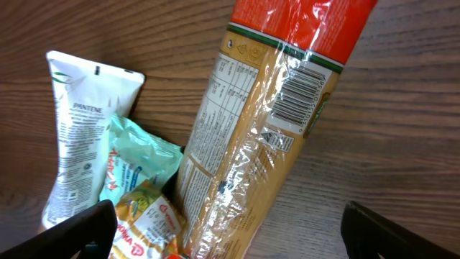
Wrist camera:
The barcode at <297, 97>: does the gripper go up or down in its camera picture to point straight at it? up
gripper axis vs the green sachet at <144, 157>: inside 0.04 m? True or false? false
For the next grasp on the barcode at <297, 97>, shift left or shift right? right
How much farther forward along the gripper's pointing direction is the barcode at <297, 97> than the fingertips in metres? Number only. 0.068
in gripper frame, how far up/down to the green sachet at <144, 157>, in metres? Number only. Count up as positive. -0.041
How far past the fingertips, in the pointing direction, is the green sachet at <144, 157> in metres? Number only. 0.110
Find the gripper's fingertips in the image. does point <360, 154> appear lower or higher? higher
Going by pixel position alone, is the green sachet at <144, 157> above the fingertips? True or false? true
